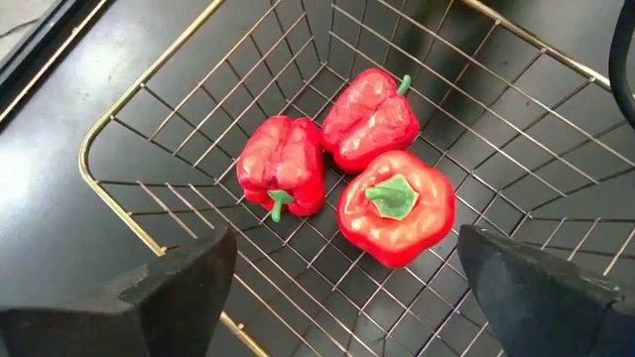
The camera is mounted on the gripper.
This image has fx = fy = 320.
In terms of depth, which comes first from the camera: point column 495, row 304 or point column 516, row 80?
[A] point column 495, row 304
[B] point column 516, row 80
A
Length of the straight line joining point column 487, row 133 and point column 279, row 283?
[A] 230 millimeters
[B] 31 millimeters
[C] 60 millimeters
[D] 118 millimeters
A
dist point column 546, row 139 to point column 458, row 17?
[A] 144 millimeters
[B] 67 millimeters
A
i need the depth for point column 487, row 133
[A] 291 millimeters
[B] 560 millimeters
[C] 1076 millimeters
A
Please tell me the depth of point column 546, row 139 as seen from the camera.
[A] 286 millimeters
[B] 175 millimeters
[C] 107 millimeters
[D] 65 millimeters
A
Now find how far point column 495, row 304 is from point column 439, row 21.
[A] 307 millimeters
[B] 163 millimeters
A
What's the camera depth reading for point column 458, row 17?
[A] 314 millimeters
[B] 154 millimeters
[C] 220 millimeters
A
How far into the scene is point column 279, row 283, counting from the camera?
[A] 580 millimeters
[B] 65 millimeters
[C] 280 millimeters
[D] 135 millimeters
C
